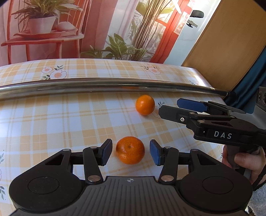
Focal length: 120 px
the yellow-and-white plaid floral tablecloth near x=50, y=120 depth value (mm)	168
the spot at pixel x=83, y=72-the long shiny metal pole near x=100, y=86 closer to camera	long shiny metal pole near x=100, y=86
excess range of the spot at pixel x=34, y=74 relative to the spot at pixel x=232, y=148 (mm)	78
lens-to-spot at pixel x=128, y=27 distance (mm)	503
